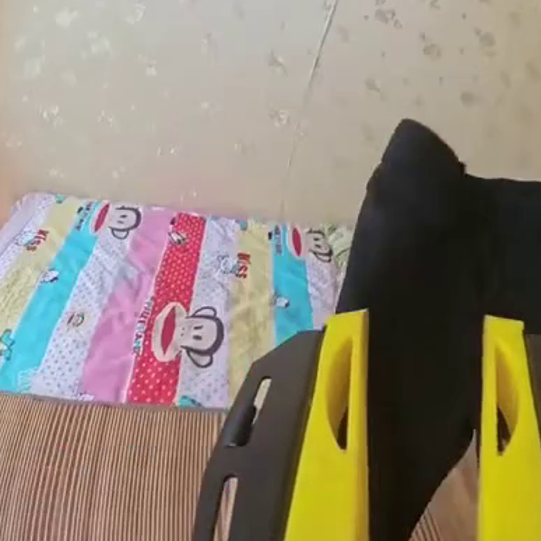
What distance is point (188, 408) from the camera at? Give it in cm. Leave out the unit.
75.5

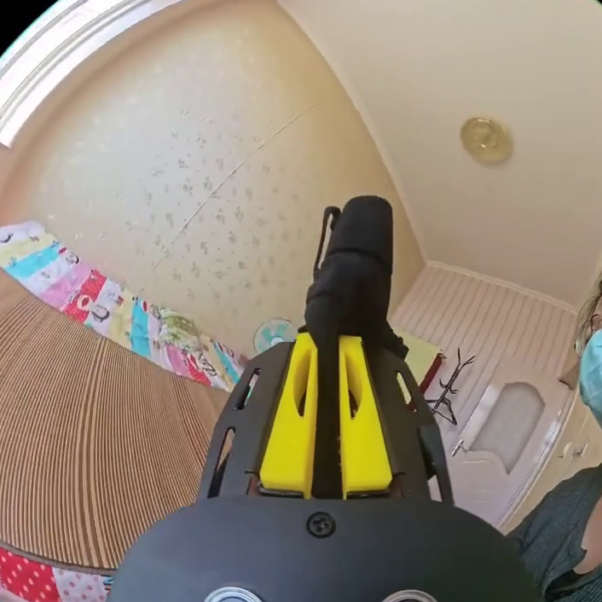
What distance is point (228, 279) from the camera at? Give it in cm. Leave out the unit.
163.9

